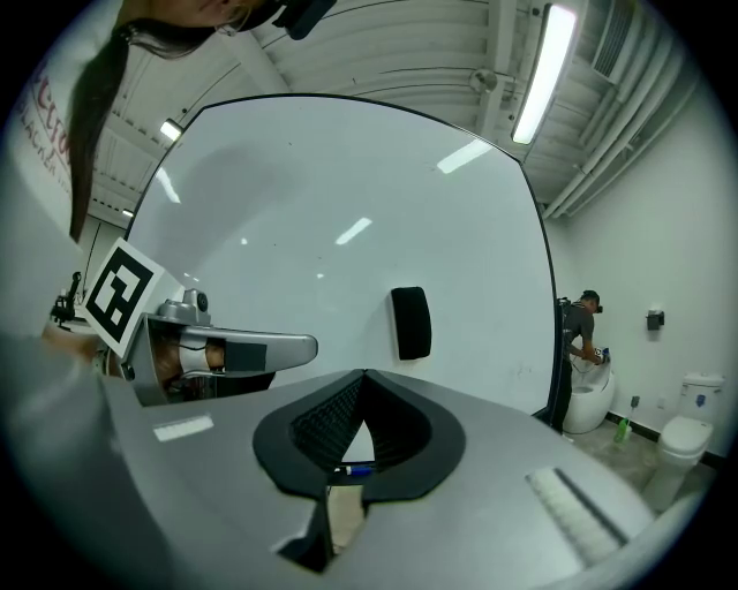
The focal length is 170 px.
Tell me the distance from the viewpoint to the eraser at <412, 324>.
Maybe 0.274 meters.

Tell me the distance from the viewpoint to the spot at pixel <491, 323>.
Maybe 0.312 meters.

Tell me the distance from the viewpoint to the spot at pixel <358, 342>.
Maybe 0.259 meters.

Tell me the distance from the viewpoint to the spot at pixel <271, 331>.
Maybe 0.238 meters.

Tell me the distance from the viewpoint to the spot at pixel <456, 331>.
Maybe 0.293 meters.

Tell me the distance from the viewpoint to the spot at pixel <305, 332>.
Maybe 0.248 meters.

